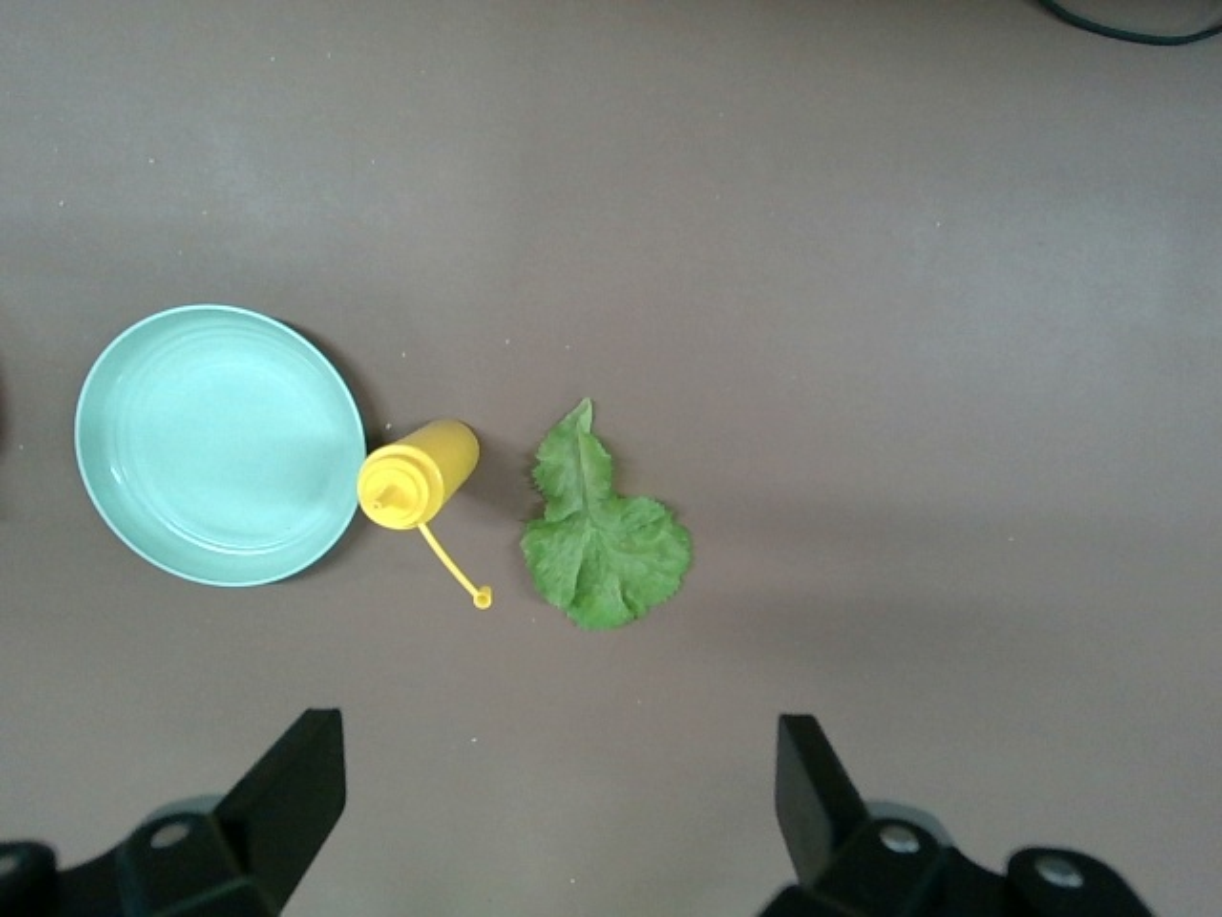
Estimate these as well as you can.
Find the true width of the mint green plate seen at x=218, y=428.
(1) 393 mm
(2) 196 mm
(2)
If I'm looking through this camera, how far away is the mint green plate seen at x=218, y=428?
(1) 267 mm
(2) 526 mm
(2)
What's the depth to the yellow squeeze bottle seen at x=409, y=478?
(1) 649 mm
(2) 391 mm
(2)
